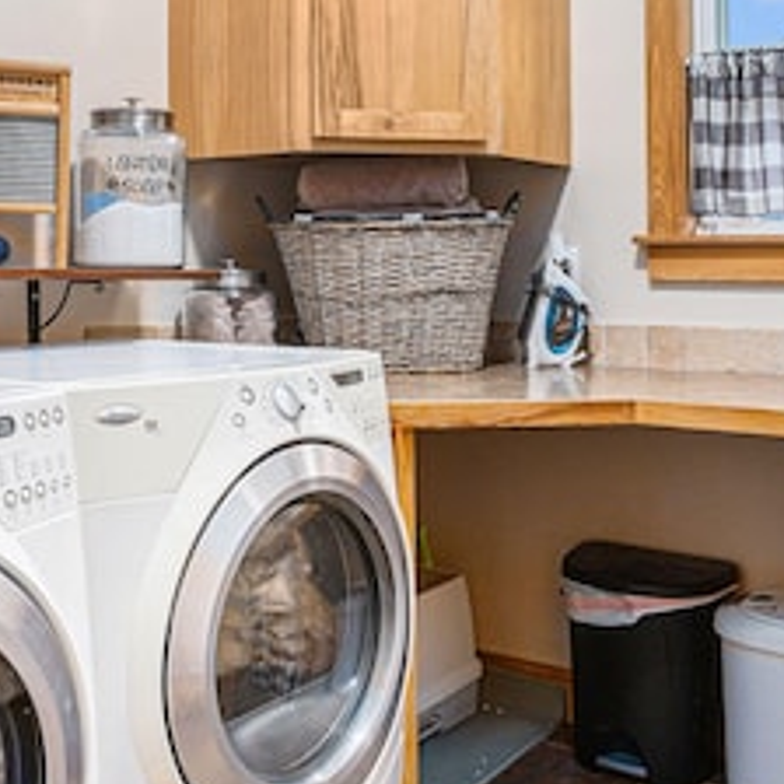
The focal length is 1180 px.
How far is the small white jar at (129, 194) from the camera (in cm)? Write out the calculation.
Endpoints: (130, 100), (130, 269)
Real size ≈ 33.1 cm
Size in the image = 269 − 100 = 169 px
Depth = focal length × real size ÷ size in the image = 1180 × 33.1 ÷ 169 = 231.1 cm
